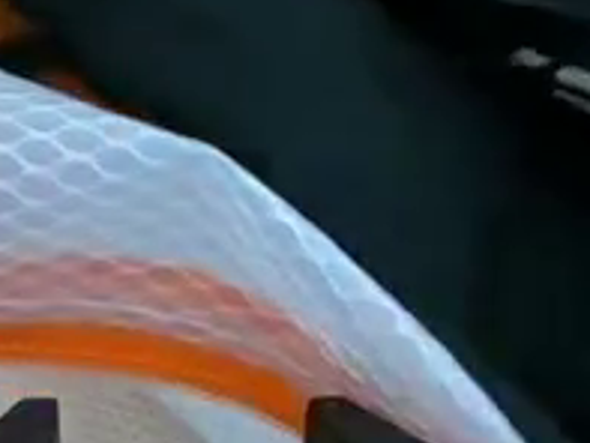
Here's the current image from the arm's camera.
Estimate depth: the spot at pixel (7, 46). roughly 22.7 cm
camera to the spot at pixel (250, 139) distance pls roughly 21.6 cm
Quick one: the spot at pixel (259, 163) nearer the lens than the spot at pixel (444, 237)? yes
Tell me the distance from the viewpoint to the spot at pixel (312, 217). roughly 22.1 cm
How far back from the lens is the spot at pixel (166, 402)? roughly 23.7 cm
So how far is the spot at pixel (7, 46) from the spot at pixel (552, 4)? roughly 13.6 cm
